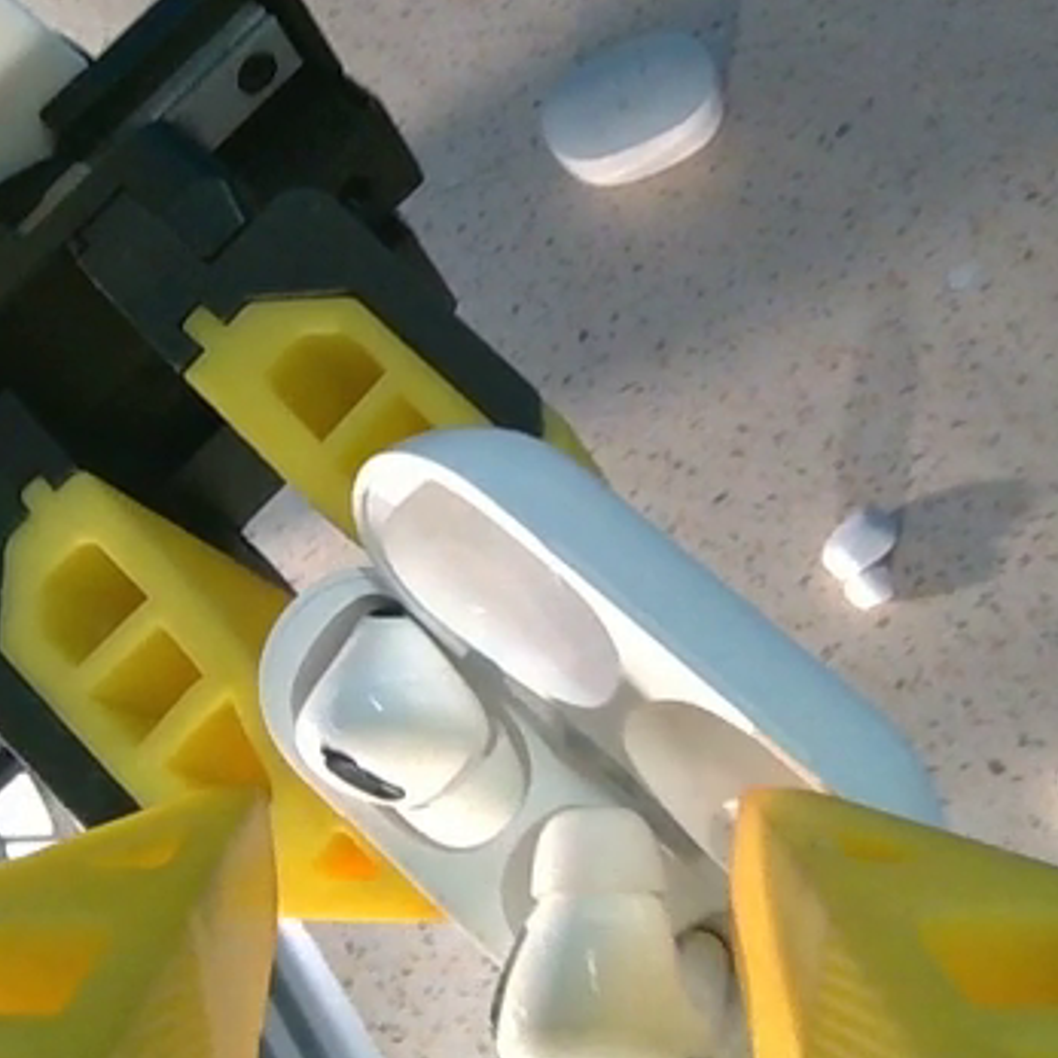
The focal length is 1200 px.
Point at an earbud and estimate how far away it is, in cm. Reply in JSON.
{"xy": [394, 727], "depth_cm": 10.5}
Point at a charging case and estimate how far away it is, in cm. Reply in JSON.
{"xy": [644, 690], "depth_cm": 9.4}
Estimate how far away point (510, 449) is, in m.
0.099
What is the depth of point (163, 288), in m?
0.132
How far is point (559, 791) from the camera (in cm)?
10.6
